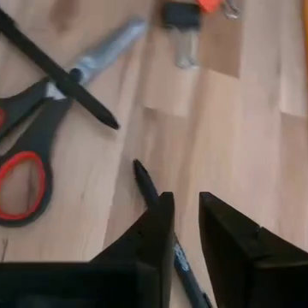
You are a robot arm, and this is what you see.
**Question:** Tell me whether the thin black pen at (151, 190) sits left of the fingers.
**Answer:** Yes

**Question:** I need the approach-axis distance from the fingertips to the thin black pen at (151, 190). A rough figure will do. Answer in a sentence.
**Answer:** In the gripper's forward direction, the gap from the tips to the thin black pen at (151, 190) measures 0.08 m.

